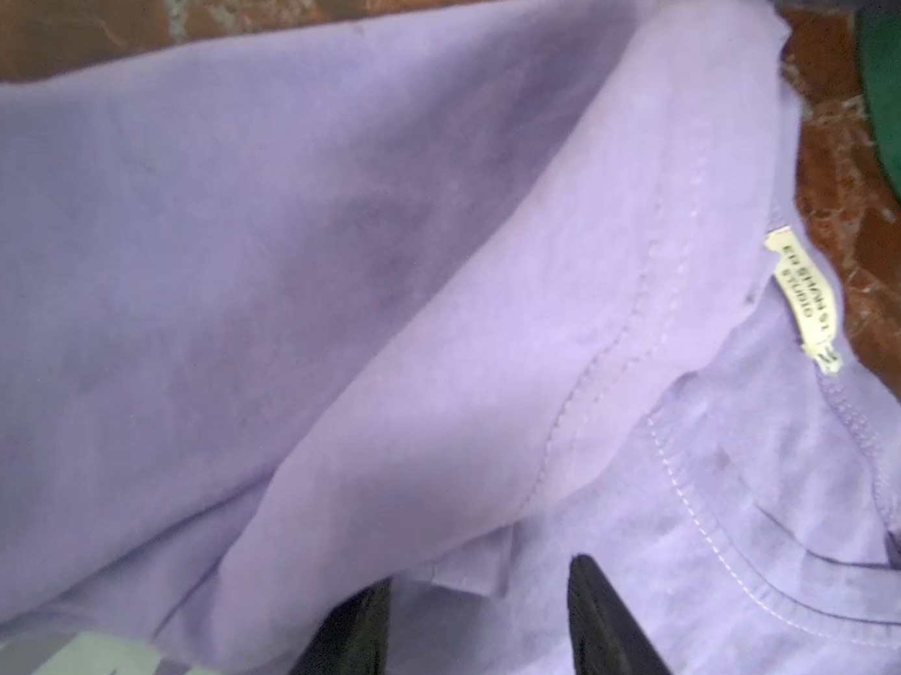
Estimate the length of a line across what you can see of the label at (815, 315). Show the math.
Real span ~ 4.8 cm
Edges: (782, 228), (837, 372)
Apparent span = sqrt((837 - 782)**2 + (372 - 228)**2) = 154 px
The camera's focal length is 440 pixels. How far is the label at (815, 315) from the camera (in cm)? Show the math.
Distance from the camera = focal length * real span / apparent span = 440 * 4.8 / 154 = 13.7 cm
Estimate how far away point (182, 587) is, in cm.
8.3
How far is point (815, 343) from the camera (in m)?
0.141
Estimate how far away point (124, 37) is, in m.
0.096
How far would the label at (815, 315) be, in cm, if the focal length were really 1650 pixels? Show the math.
Distance from the camera = focal length * real span / apparent span = 1650 * 4.8 / 154 = 51.4 cm
